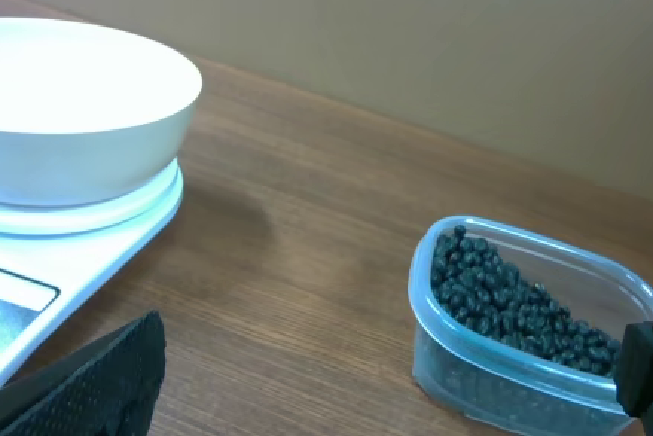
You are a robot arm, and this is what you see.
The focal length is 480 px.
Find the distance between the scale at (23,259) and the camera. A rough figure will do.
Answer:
10 inches
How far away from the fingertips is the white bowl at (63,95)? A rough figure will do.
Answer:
15 inches
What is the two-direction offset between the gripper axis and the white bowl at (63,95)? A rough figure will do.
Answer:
10 inches left, 1 inch down
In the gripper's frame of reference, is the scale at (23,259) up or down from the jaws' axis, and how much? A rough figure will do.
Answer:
3 inches down
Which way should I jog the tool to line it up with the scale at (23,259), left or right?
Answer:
left
